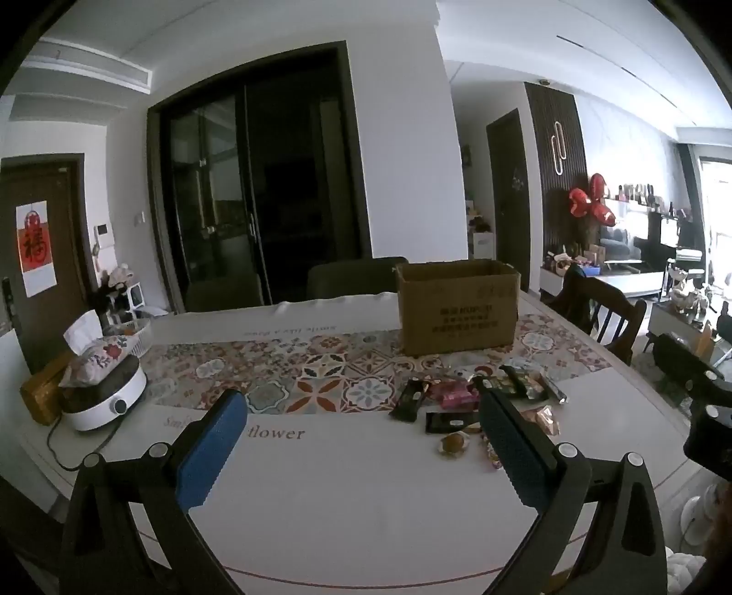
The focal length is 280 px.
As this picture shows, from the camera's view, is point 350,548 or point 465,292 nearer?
point 350,548

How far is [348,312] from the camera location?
80.2cm

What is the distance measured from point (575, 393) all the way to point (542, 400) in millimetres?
70

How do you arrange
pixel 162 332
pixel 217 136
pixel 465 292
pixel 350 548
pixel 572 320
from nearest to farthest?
pixel 350 548, pixel 465 292, pixel 572 320, pixel 162 332, pixel 217 136

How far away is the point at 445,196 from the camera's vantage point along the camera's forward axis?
1.518m

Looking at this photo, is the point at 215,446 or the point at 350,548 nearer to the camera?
the point at 215,446

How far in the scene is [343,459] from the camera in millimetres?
316

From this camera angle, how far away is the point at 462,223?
5.159ft

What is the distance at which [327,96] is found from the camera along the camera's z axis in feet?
4.703

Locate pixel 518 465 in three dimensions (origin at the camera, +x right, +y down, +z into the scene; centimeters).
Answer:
(4.9, 4.9, 7.0)

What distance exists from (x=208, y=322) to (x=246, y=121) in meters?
1.452

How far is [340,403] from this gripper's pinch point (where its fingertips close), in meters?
0.316

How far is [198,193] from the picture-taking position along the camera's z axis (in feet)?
5.304

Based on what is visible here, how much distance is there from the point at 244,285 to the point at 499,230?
3.357 meters

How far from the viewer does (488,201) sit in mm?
3450

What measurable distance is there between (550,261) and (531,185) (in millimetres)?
811

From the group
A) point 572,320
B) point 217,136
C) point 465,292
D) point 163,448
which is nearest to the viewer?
point 163,448

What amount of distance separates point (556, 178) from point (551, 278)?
99.9 centimetres

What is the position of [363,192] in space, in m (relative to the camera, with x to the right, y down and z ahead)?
(0.003, -0.682, 1.512)

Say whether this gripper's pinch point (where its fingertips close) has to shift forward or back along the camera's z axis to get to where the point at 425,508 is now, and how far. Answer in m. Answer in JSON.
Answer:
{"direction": "forward", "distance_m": 0.104}

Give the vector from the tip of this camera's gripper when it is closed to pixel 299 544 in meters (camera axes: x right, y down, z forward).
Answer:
(-0.063, 0.197, 0.072)

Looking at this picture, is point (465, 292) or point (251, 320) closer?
point (465, 292)

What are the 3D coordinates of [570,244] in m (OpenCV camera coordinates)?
(2.116, -0.682, 2.234)

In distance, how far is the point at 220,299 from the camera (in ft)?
3.288

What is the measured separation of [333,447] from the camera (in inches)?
13.27

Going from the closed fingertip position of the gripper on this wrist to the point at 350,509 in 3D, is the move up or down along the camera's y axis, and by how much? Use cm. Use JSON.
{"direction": "down", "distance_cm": 17.6}

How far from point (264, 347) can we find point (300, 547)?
1.649 feet
